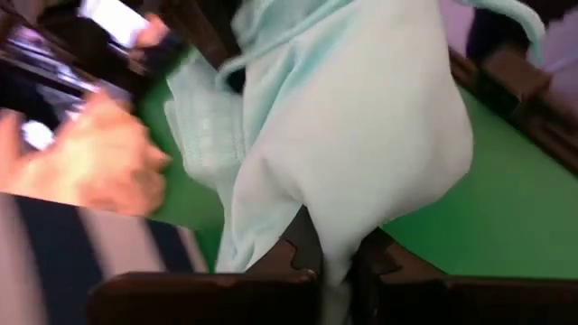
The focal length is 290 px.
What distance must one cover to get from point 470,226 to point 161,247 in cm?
33.1

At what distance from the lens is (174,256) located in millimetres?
351

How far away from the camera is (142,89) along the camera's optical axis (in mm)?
540

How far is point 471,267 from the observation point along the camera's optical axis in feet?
0.84

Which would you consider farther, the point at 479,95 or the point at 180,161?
the point at 180,161

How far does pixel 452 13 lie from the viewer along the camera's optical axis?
1.017ft

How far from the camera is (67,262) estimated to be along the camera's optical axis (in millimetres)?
246

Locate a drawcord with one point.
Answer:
[526, 15]

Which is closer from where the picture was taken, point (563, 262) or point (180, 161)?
point (563, 262)

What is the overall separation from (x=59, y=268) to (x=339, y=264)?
264 mm

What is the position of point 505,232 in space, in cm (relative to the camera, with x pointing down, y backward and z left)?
(5.8, -25.0, -18.5)

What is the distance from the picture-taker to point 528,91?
21.8 cm

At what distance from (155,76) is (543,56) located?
558 mm

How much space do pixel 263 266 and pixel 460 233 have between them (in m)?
0.26

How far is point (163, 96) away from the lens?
0.52 m

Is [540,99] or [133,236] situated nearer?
[540,99]

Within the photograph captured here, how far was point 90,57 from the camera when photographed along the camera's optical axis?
44.8cm

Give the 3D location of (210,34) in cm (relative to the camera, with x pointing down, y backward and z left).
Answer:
(-7.7, -17.2, 4.8)

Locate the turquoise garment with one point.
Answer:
(362, 135)
